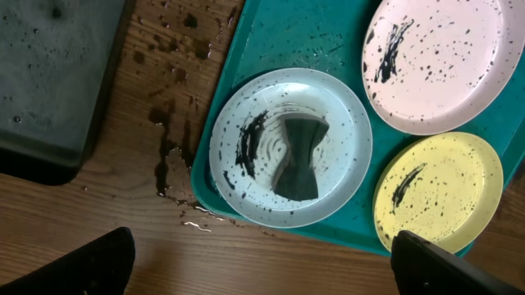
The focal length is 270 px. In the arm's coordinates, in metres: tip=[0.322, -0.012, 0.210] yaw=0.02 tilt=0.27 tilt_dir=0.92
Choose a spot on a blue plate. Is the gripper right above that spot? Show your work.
Blue plate: at (344, 156)
Spot straight below the gripper: (230, 132)
Gap right in the image ≈ 0.137 m
Gap up in the image ≈ -0.032 m
Image right, in the arm's axes = (cos(yaw), sin(yaw)) = (cos(0.02), sin(0.02)) = (1.000, 0.020)
Image up, in the arm's axes = (-sin(yaw), cos(yaw)) = (-0.020, 1.000)
Move = gap right × image right + gap up × image up = 0.137 × (1.000, 0.020) + (-0.032) × (-0.020, 1.000) = (0.138, -0.029) m
Goal = tip + move = (0.322, -0.012) + (0.138, -0.029) = (0.460, -0.041) m
Distance to move = √(0.138² + (-0.029)²) = 0.141 m
Lined up (within 0.02 m)? 0.141 ≥ 0.02, so no
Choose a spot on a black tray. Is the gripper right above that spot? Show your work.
Black tray: at (52, 74)
Spot straight below the gripper: (230, 132)
Gap right in the image ≈ -0.171 m
Gap up in the image ≈ 0.061 m
Image right, in the arm's axes = (cos(yaw), sin(yaw)) = (cos(0.02), sin(0.02)) = (1.000, 0.020)
Image up, in the arm's axes = (-sin(yaw), cos(yaw)) = (-0.020, 1.000)
Move = gap right × image right + gap up × image up = -0.171 × (1.000, 0.020) + 0.061 × (-0.020, 1.000) = (-0.172, 0.058) m
Goal = tip + move = (0.322, -0.012) + (-0.172, 0.058) = (0.150, 0.046) m
Distance to move = √((-0.172)² + 0.058²) = 0.182 m
Lined up (within 0.02 m)? 0.182 ≥ 0.02, so no
